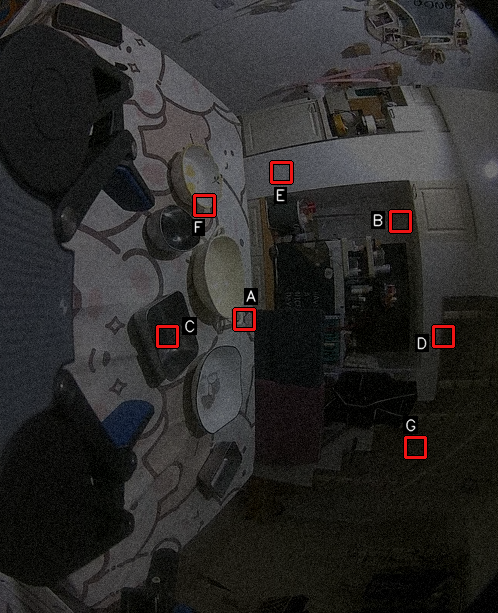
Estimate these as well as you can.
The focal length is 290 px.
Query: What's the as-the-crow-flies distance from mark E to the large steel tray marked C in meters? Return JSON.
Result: {"answer_m": 2.15}
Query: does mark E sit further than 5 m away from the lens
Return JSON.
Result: {"answer": false}
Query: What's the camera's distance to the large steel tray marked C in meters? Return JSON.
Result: {"answer_m": 0.53}
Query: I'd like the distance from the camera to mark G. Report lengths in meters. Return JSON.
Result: {"answer_m": 1.72}
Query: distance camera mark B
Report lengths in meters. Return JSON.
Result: {"answer_m": 2.11}
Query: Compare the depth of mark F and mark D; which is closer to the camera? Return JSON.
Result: {"answer": "mark F"}
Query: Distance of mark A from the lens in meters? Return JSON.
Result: {"answer_m": 0.80}
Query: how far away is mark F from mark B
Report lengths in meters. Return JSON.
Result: {"answer_m": 2.32}
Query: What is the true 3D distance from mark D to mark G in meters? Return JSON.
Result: {"answer_m": 0.93}
